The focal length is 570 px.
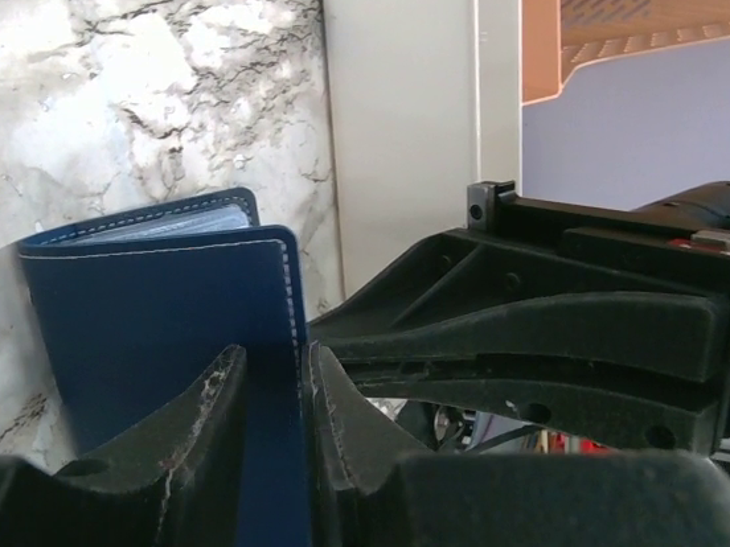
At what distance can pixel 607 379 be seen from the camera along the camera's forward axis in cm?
16.9

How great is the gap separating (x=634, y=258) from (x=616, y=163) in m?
0.61

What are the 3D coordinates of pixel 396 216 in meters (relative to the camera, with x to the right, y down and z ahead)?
(0.015, -0.030, 0.302)

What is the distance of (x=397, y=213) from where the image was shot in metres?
0.30

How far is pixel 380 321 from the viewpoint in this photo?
0.625 ft

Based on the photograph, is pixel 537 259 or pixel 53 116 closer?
pixel 53 116

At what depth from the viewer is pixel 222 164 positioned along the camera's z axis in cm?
23.1

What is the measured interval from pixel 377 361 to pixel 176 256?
7.1 cm

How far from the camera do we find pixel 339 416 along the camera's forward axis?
0.09 m

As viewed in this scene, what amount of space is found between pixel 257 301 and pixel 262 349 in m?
0.01

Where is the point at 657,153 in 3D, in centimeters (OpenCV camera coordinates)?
(33.7, -13.8, 70.1)

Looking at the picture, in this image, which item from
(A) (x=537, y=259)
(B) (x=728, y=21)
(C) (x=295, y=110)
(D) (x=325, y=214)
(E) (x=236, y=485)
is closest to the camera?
(E) (x=236, y=485)

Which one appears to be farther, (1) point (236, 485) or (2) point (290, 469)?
(2) point (290, 469)

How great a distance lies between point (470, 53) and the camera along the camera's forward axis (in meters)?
0.26

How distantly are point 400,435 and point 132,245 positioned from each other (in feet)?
0.30

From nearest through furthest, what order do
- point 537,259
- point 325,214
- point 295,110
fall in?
point 537,259
point 295,110
point 325,214

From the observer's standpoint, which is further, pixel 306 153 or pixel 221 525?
pixel 306 153

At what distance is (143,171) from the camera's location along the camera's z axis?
192 millimetres

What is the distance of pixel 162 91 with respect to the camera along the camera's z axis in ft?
0.65

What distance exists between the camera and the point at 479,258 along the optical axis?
0.20 m

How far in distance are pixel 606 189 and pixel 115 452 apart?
752 millimetres

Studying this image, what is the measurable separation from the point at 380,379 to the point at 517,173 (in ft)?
0.70

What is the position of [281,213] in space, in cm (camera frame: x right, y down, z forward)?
(-4.0, -2.9, 27.0)
